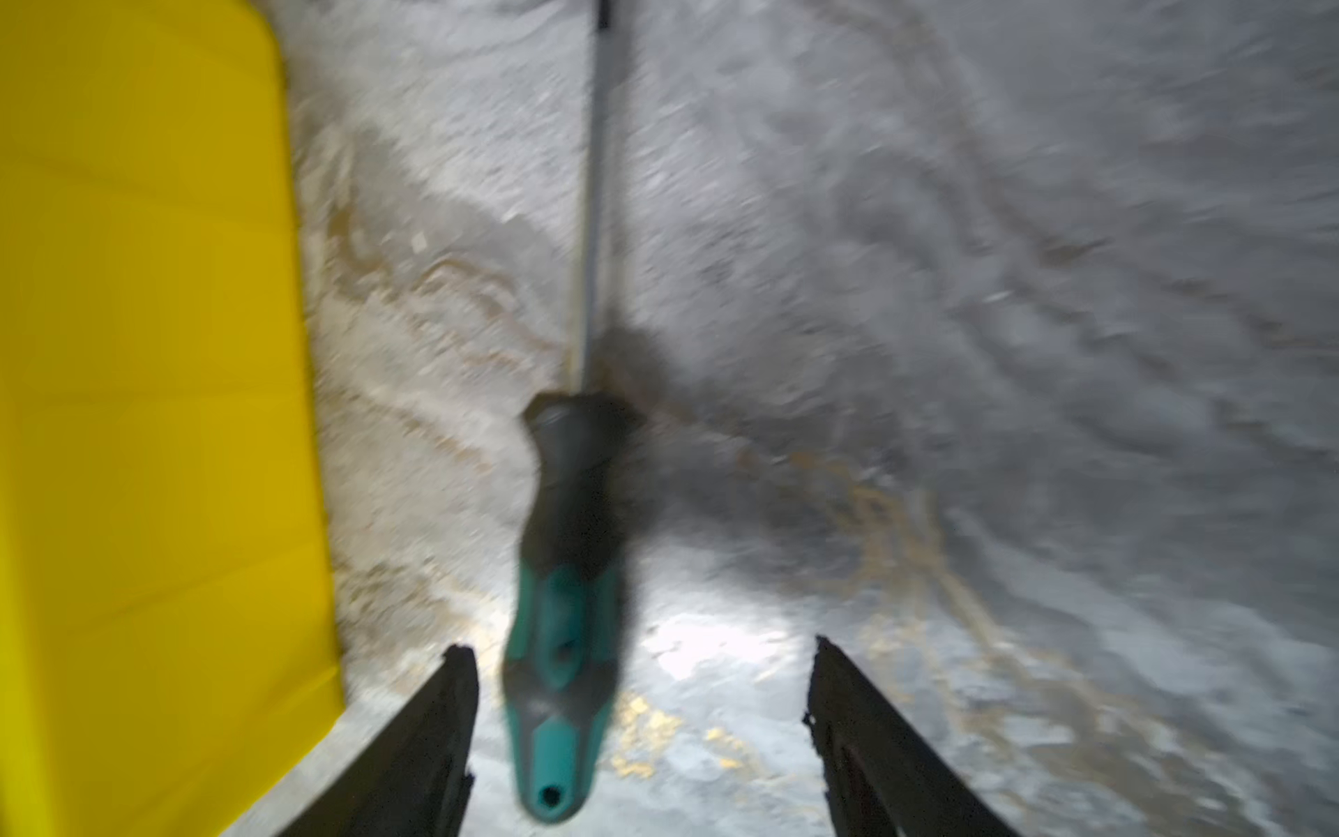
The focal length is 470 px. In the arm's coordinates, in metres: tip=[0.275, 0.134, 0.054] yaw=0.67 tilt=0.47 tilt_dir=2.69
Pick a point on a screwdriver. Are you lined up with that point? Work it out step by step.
Screwdriver: at (560, 664)
Going straight down, the gripper lands at: (679, 581)
Offset right in the image ~ -0.025 m
Offset up in the image ~ -0.009 m
Image right, in the arm's axes = (cos(yaw), sin(yaw)) = (cos(0.67), sin(0.67)) = (0.784, 0.621)
Image up, in the arm's axes = (-sin(yaw), cos(yaw)) = (-0.621, 0.784)
Move = offset right * image right + offset up * image up = -0.025 * (0.784, 0.621) + (-0.009) * (-0.621, 0.784) = (-0.014, -0.023) m
Goal = tip + move = (0.275, 0.134) + (-0.014, -0.023) = (0.261, 0.111) m
Length of the move = sqrt((-0.014)**2 + (-0.023)**2) = 0.027 m
Lined up (within 0.02 m)? 0.027 >= 0.02, so no
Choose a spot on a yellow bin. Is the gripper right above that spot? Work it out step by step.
Yellow bin: at (169, 658)
Going straight down, the gripper lands at: (679, 581)
Offset right in the image ~ -0.116 m
Offset up in the image ~ -0.006 m
Image right, in the arm's axes = (cos(yaw), sin(yaw)) = (cos(0.67), sin(0.67)) = (0.784, 0.621)
Image up, in the arm's axes = (-sin(yaw), cos(yaw)) = (-0.621, 0.784)
Move = offset right * image right + offset up * image up = -0.116 * (0.784, 0.621) + (-0.006) * (-0.621, 0.784) = (-0.087, -0.077) m
Goal = tip + move = (0.275, 0.134) + (-0.087, -0.077) = (0.188, 0.057) m
Length of the move = sqrt((-0.087)**2 + (-0.077)**2) = 0.116 m
Lined up (within 0.02 m)? 0.116 >= 0.02, so no
